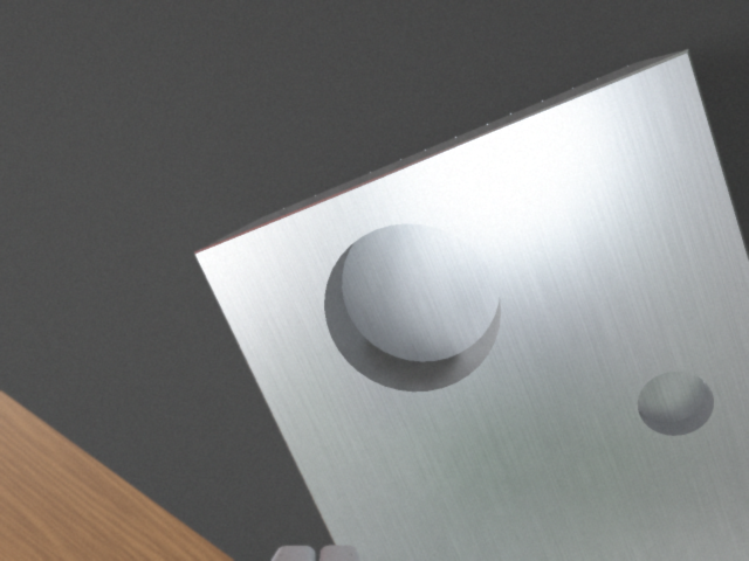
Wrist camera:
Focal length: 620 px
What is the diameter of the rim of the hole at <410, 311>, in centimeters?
3.6 centimetres

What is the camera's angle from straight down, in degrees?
19 degrees

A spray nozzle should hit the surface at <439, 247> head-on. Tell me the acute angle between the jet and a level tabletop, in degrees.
90 degrees

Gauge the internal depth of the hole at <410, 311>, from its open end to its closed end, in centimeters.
1.6 centimetres

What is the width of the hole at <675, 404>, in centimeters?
1.4 centimetres

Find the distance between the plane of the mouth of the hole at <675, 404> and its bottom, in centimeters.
0.5 centimetres

